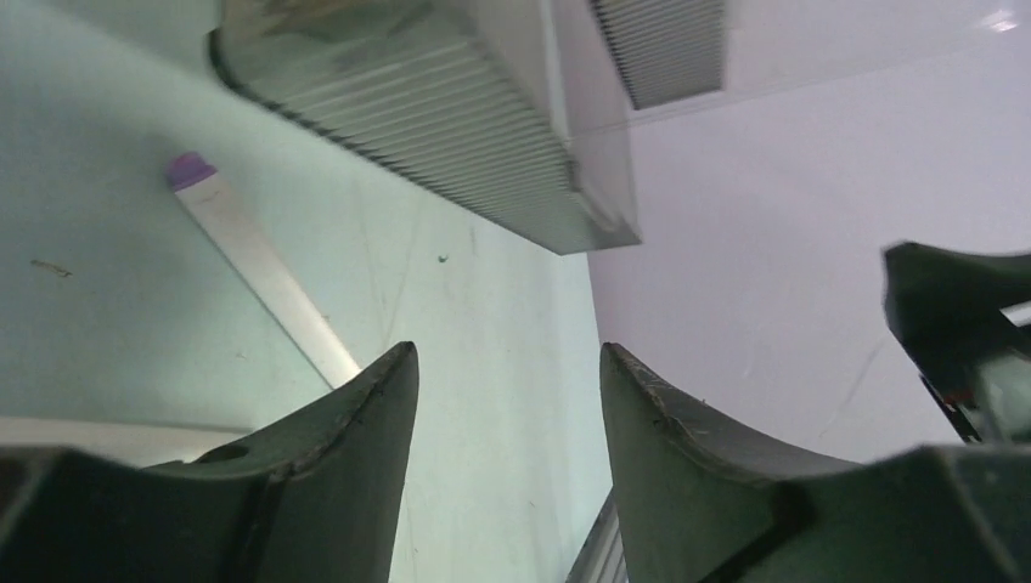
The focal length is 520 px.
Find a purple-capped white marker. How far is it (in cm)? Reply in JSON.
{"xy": [202, 188], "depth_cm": 14.6}
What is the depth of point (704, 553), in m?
0.068
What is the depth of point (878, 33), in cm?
57.2
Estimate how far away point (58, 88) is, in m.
0.123
